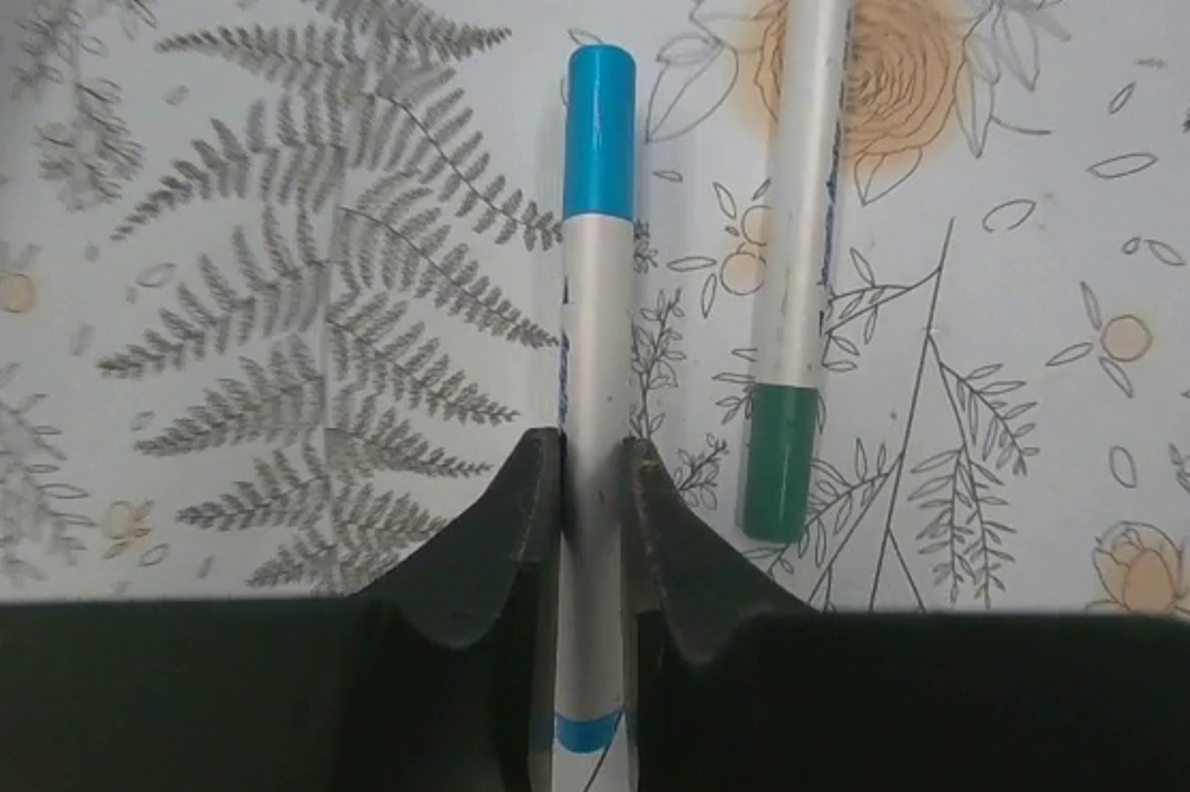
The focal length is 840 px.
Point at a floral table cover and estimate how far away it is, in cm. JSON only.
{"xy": [251, 260], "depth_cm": 18.1}
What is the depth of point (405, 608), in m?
0.073
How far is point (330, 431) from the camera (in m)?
0.178
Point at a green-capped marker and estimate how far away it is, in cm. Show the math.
Location: (797, 238)
Edges: (768, 228), (830, 233)
Span in pixels = sqrt((830 - 768)**2 + (233 - 228)**2) = 62 px
Actual span ~ 1.2 cm
Distance from the camera = focal length * actual span / span in pixels = 840 * 1.2 / 62 = 16.3 cm
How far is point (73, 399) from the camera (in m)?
0.183
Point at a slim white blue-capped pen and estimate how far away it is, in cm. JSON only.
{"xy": [598, 260], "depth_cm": 14.5}
